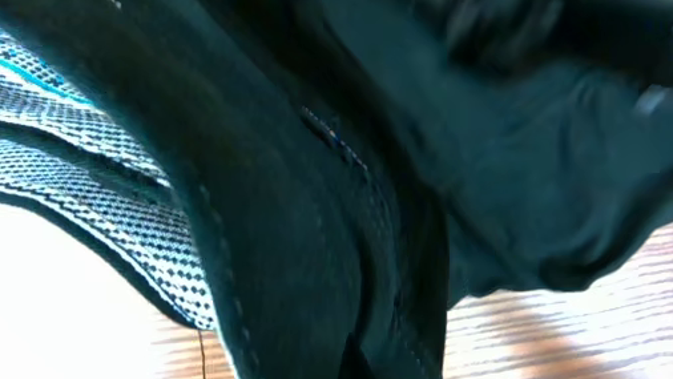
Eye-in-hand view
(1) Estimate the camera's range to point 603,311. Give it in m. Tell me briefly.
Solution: Close to 0.353 m.
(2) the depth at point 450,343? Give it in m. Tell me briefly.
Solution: Point 450,343 sits about 0.326 m away.
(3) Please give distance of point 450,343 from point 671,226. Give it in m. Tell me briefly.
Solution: ~0.202 m
